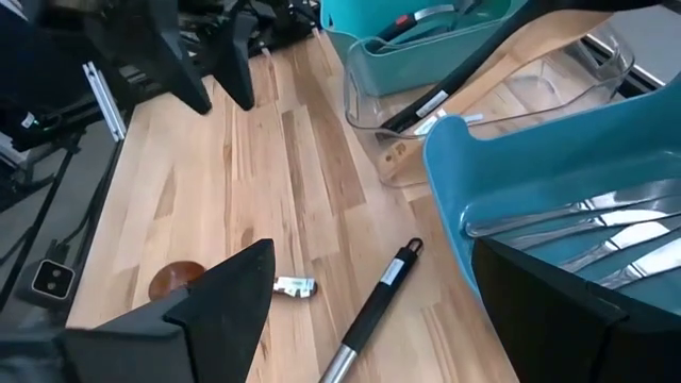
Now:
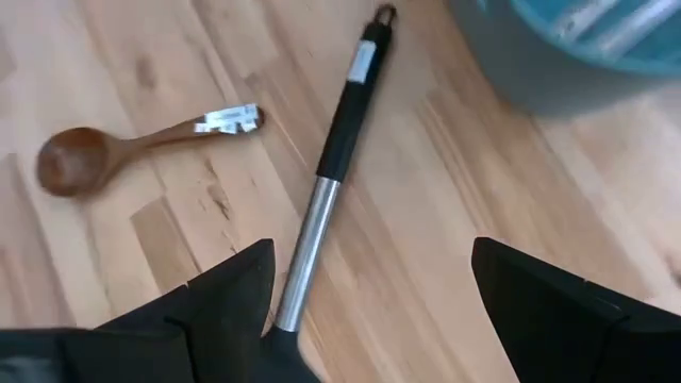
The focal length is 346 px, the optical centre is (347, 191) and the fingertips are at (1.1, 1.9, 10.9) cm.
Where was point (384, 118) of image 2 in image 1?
[400, 315]
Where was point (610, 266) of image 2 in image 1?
out of view
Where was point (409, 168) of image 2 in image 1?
[411, 359]
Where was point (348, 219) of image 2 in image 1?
out of view
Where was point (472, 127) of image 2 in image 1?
[463, 338]
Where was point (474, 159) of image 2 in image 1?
[460, 363]
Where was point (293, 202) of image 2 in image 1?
[318, 361]
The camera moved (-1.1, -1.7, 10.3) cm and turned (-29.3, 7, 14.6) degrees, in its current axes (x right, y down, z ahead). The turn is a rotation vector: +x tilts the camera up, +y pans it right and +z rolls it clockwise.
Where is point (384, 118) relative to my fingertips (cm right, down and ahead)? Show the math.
Same point in image 1: (400, 315)
Lens distortion: small
Corrected for the turn = (400, 315) rotated by (29.3, -7, -14.6) degrees = (361, 123)
Disparity in x = 361 - 384 = -23 px
Pixels from centre = 361 - 347 = 14 px
Depth = (focal length · move right - pixels from centre · move ahead) / disparity = (346 · (-1.1) - 14 · 10.3) / (-23) = (-380.6 - 144.2) / (-23) = -524.8 / (-23) = 22.8 cm
Right of the camera = (x - centre x) · depth / focal length = (384 - 347) · 22.8 / 346 = 2.4 cm
Down from the camera = (y - centre y) · depth / focal length = (118 - 191) · 22.8 / 346 = -4.8 cm
Offset = (right, down, depth) - fingertips = (2.4, -4.8, 22.8) - (1.1, 1.9, 10.9) = (1.3, -6.7, 11.9) cm
Between the fingers? no
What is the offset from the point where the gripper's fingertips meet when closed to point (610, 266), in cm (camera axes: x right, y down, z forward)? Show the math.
Same point in image 1: out of view, so can't triangulate
Estimated depth ≈ 19.6 cm
Right of the camera ≈ 15.1 cm
Down from the camera ≈ 4.3 cm
Offset = (right, down, depth) - fingertips = (15.1, 4.3, 19.6) - (1.1, 1.9, 10.9) = (14.0, 2.4, 8.7) cm
Between the fingers? no
